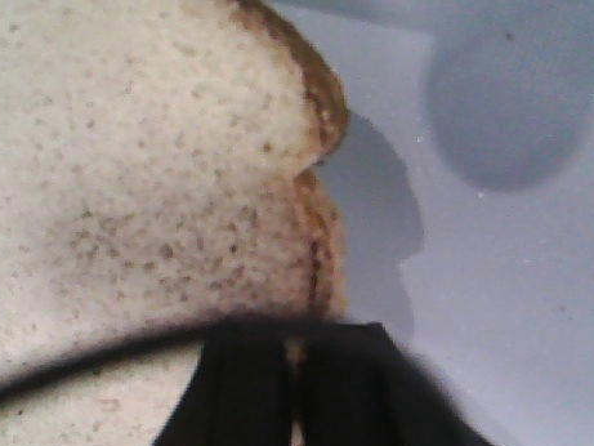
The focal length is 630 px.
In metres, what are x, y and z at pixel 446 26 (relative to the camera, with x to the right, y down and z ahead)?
(0.028, -0.037, 0.121)

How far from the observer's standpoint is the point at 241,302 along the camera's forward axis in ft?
0.391

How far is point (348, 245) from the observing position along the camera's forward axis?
14.1cm

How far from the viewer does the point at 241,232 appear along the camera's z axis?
0.115 meters

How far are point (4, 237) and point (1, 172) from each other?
1.4 centimetres

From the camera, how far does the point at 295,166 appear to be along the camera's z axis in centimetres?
10.8

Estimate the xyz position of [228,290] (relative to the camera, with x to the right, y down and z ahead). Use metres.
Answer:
(-0.013, 0.013, 0.120)

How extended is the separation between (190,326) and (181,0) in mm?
60

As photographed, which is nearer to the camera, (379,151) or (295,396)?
(295,396)

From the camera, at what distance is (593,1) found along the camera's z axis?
0.108 metres

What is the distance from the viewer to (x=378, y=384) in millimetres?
102

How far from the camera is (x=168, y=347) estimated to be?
12.4 centimetres

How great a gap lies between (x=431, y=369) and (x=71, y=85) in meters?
0.092

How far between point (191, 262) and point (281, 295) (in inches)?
0.74

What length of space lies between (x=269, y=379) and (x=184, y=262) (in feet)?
0.102

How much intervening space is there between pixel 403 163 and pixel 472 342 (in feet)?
0.128

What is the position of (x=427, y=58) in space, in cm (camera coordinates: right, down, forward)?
(2.5, -3.2, 12.4)

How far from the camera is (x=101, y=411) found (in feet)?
0.407

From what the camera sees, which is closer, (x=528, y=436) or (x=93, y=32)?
(x=93, y=32)

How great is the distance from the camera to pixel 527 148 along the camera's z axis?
11.8 cm

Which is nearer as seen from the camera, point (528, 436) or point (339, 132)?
point (339, 132)
